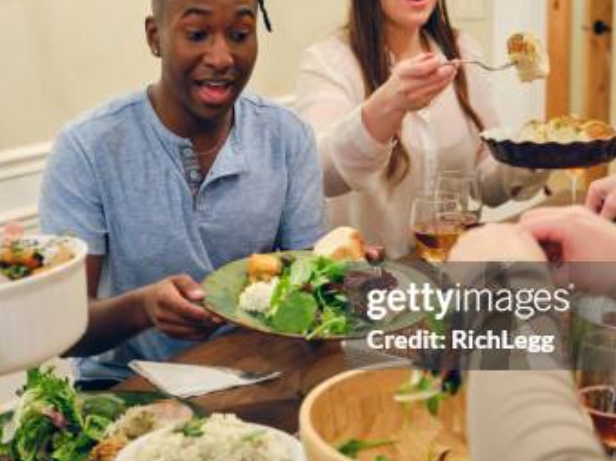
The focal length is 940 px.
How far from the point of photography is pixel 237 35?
171 centimetres

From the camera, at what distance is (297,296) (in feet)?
4.56

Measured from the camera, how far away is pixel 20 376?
282 cm

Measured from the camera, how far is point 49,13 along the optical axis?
296cm

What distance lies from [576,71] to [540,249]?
6562 millimetres

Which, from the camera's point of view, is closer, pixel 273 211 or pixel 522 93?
pixel 273 211

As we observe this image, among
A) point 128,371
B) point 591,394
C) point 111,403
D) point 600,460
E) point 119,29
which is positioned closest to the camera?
point 600,460

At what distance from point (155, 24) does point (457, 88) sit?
3.74 feet

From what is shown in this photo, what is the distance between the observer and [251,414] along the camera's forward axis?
1.30 metres

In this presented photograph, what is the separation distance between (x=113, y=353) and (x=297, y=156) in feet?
1.79

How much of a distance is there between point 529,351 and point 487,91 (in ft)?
6.51

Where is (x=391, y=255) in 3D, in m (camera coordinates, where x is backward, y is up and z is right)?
(-2.55, -0.06, 0.22)

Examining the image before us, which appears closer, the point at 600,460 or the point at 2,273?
the point at 600,460

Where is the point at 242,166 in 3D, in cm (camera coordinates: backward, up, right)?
(-183, 13, -13)

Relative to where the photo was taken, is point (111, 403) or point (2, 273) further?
point (111, 403)

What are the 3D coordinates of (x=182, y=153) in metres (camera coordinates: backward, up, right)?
(-1.79, 0.15, -0.24)

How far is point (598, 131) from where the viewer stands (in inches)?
86.0

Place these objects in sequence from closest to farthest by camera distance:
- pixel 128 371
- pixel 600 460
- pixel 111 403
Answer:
pixel 600 460 < pixel 111 403 < pixel 128 371

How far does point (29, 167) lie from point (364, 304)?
5.86 feet

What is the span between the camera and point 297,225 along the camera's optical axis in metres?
1.94

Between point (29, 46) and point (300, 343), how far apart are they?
1.77 metres

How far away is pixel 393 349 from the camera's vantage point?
4.61 feet

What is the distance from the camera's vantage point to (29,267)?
103 centimetres
